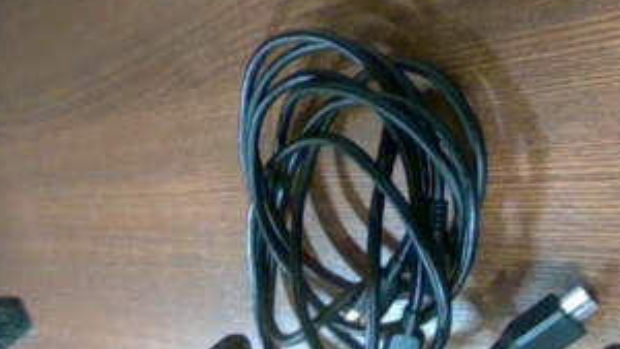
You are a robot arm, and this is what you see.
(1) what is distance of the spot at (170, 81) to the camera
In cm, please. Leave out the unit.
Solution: 43
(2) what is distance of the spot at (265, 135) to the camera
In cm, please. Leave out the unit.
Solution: 36
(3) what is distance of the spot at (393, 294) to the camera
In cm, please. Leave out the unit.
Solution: 28
